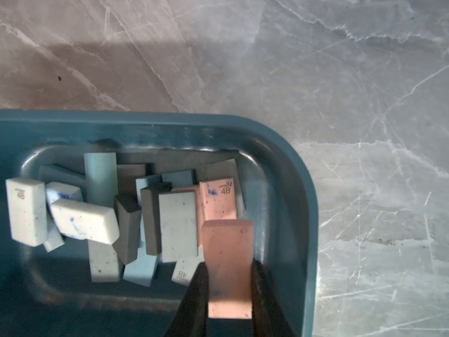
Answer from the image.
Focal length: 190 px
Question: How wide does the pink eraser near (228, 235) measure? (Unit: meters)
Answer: 0.020

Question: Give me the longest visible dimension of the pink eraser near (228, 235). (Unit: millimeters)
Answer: 46

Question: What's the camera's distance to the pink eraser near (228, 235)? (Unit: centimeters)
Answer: 8.7

